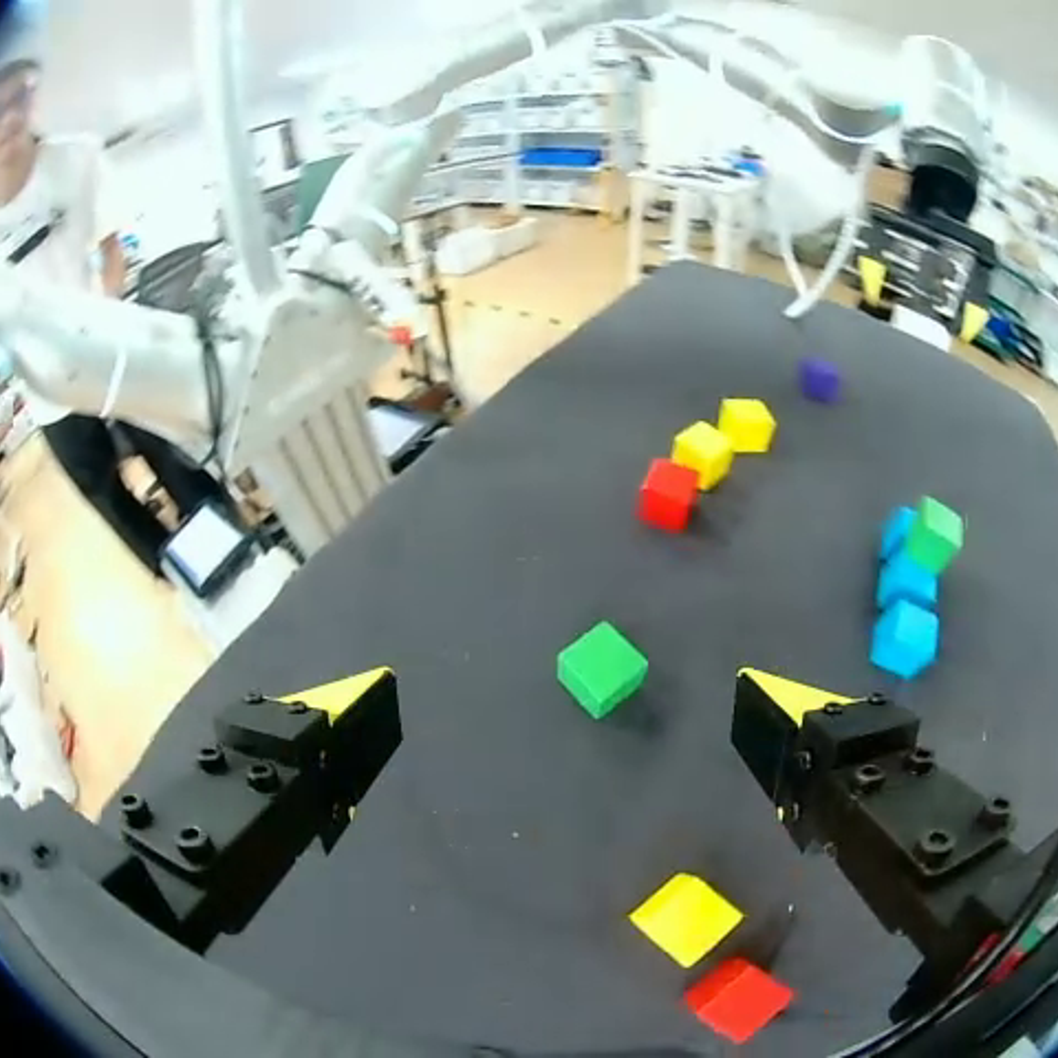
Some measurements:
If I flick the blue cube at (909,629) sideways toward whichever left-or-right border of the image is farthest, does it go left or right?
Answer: left
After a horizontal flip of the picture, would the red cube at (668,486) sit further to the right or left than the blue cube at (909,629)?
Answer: right
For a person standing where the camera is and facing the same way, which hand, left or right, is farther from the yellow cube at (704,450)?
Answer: left
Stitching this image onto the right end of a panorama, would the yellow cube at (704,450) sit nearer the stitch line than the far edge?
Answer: no
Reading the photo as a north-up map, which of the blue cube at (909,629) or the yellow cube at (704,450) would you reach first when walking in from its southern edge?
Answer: the blue cube
